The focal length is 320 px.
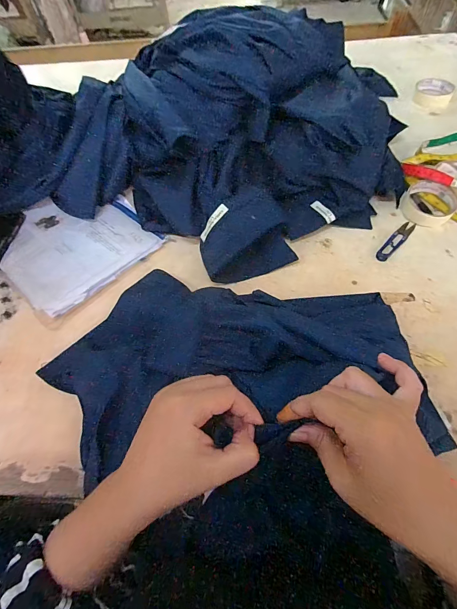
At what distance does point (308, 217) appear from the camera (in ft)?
1.808

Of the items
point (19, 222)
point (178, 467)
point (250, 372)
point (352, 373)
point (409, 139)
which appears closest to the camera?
point (178, 467)

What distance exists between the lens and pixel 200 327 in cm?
40.8

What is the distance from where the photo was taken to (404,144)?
27.39 inches

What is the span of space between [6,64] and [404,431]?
36.63 inches

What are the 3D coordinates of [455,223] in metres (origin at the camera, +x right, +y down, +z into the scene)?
(0.378, -0.134, 0.534)

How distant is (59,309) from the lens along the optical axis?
0.501 metres

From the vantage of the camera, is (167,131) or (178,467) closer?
(178,467)

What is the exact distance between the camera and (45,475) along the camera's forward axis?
0.389 metres

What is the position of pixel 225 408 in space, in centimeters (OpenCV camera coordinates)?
(-0.2, 7.5, 23.2)

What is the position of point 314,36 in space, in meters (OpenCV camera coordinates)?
(0.182, -0.562, 0.683)

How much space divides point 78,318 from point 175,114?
0.382 m

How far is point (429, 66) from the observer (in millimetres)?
805

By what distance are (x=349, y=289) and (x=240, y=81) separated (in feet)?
1.401

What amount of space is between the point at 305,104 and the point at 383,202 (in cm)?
22.0

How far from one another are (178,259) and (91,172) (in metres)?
0.238

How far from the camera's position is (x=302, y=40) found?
0.662 metres

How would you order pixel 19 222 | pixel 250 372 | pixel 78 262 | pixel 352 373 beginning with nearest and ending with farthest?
pixel 352 373
pixel 250 372
pixel 78 262
pixel 19 222

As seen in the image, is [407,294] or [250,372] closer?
[250,372]

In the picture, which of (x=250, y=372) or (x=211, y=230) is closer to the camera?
(x=250, y=372)

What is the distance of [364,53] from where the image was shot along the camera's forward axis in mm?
864

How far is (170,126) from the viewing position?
557mm

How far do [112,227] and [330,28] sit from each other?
0.663 metres
